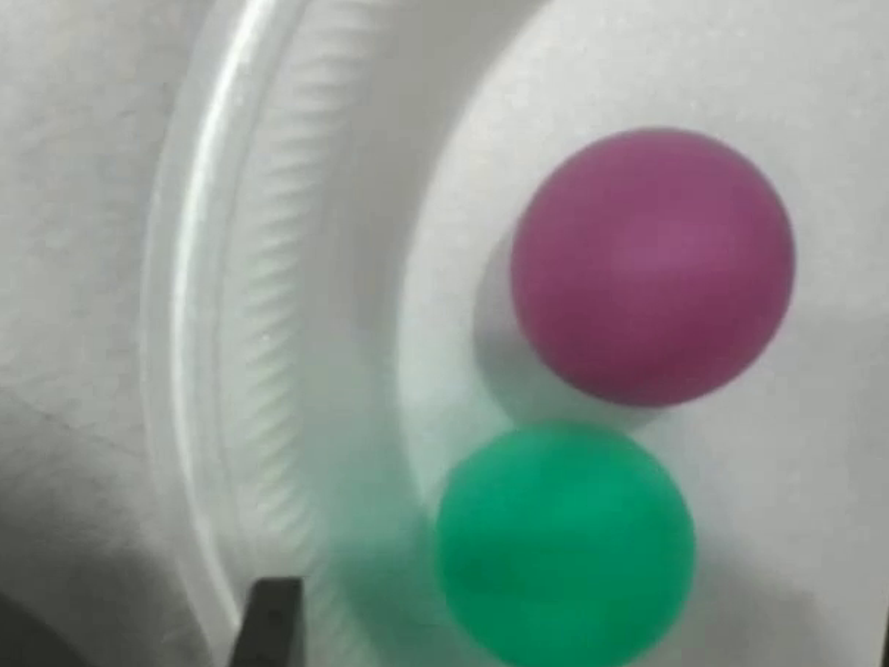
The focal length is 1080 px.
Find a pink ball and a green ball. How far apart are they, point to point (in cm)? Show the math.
Pink ball: at (652, 245), depth ≈ 14.8 cm
Green ball: at (568, 532), depth ≈ 16.2 cm
Difference in the image plane ≈ 4.1 cm
Depth difference = 16.2 - 14.8 = 1.4 cm
Distance = sqrt(difference in the image plane^2 + depth difference^2) = sqrt(4.1^2 + 1.4^2) = 4.3 cm
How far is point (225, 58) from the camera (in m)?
0.15
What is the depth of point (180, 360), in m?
0.16
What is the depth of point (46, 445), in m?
0.19
